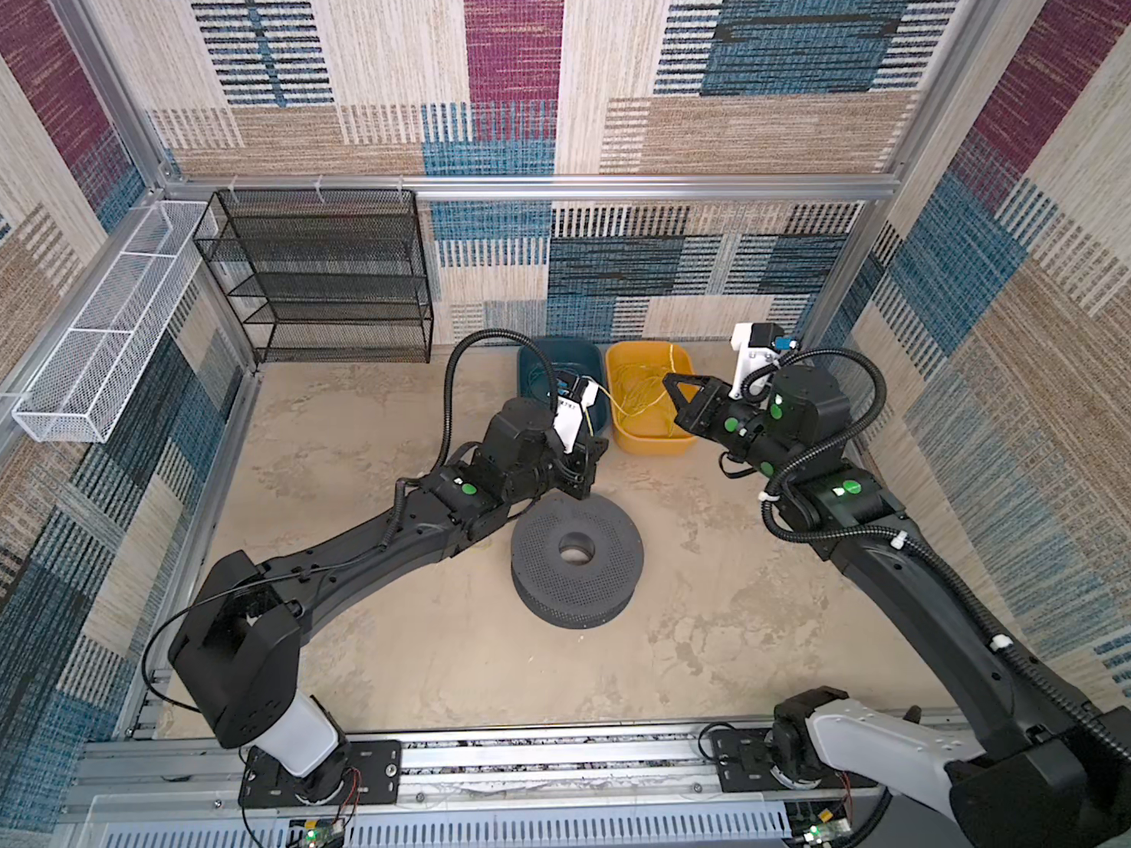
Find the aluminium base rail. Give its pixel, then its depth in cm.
(603, 786), 73.3 cm
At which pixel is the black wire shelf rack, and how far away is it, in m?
(306, 274), 1.122 m
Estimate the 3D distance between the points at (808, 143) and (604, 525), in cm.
70.6
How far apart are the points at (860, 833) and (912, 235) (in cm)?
86.9
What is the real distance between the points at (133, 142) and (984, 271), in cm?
125.4
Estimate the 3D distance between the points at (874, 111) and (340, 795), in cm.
124.3
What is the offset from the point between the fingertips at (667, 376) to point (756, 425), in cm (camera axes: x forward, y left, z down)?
-11.6, -6.4, 5.8
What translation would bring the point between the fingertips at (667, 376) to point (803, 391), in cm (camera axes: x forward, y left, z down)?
-19.9, -7.3, 2.4
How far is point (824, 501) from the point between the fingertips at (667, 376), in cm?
26.3
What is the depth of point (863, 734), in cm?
57.3
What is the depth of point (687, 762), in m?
0.764
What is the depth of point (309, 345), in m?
1.245
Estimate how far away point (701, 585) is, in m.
0.911
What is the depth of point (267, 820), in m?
0.711
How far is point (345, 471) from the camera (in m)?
1.048
